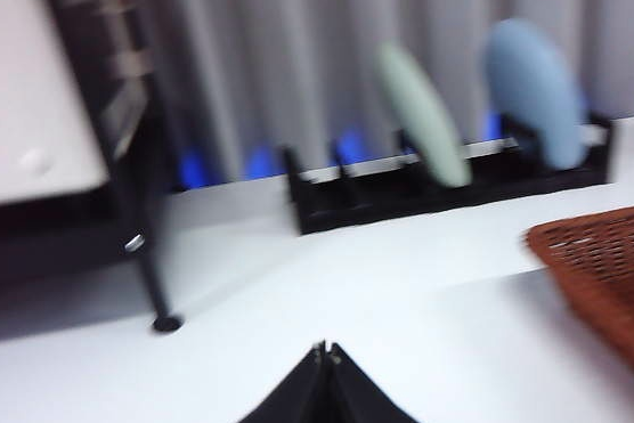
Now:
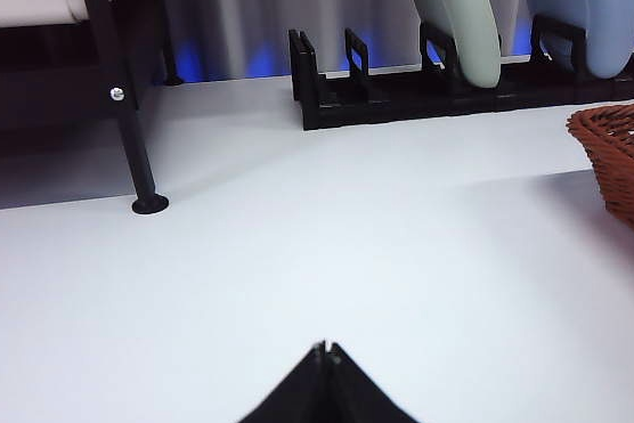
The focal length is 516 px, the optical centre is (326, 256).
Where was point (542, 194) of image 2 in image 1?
[512, 294]
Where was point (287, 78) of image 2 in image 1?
[283, 178]
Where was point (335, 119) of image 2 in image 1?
[326, 223]
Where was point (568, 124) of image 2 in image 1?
[526, 240]
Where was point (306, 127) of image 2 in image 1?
[300, 231]
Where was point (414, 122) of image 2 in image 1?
[398, 221]
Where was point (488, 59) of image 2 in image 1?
[458, 165]
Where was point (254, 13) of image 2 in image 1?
[250, 123]
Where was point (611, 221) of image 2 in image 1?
[571, 321]
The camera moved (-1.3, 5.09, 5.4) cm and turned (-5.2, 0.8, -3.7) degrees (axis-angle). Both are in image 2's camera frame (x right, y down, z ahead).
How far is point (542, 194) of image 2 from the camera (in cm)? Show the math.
Same point in image 1: (512, 294)
Lens distortion: small
With the camera's turn undone = (512, 294) rotated by (5.2, -0.8, 3.7) degrees = (502, 259)
Shift in y = 259 - 194 = 65 px
Pixels from centre = 259 - 256 = 3 px
Depth = (focal length × move down - pixels from centre × move ahead) / shift = (516 × 5.09 - 3 × 5.4) / 65 = (2626.44 - 16.2) / 65 = 2610.24 / 65 = 40.2 cm
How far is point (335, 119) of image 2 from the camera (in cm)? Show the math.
Same point in image 1: (326, 223)
Lens distortion: small
With the camera's turn undone = (326, 223) rotated by (5.2, -0.8, 3.7) degrees = (322, 175)
Shift in y = 175 - 119 = 56 px
Pixels from centre = 175 - 256 = -81 px
Depth = (focal length × move down - pixels from centre × move ahead) / shift = (516 × 5.09 - (-81) × 5.4) / 56 = (2626.44 - (-437.4)) / 56 = 3063.84 / 56 = 54.7 cm
